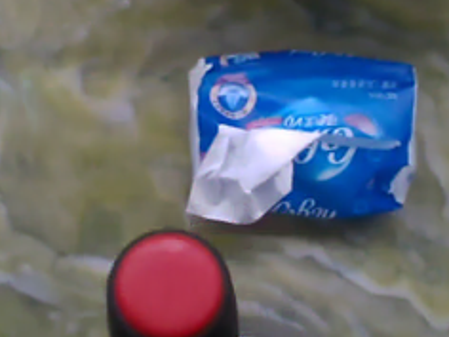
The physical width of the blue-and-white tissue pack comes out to 14.1 cm.
